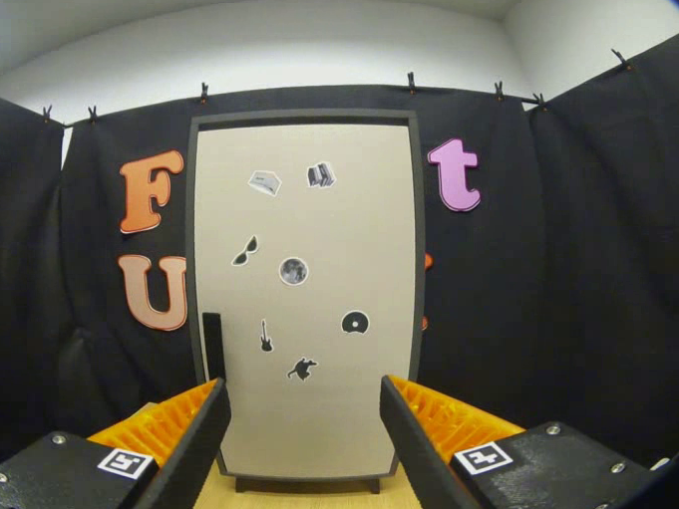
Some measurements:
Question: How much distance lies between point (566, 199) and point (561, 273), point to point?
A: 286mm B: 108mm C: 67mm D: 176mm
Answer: A

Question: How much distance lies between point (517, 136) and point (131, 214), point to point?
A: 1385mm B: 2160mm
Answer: A

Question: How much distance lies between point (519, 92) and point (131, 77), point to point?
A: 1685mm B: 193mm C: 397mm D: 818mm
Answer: A

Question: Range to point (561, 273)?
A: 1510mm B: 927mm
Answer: B

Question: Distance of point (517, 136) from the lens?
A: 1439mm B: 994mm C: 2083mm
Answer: B

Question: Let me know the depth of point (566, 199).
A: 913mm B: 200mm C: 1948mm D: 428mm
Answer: A

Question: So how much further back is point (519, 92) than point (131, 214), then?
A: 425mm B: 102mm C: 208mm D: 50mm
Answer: C

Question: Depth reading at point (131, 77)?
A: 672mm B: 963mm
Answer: B

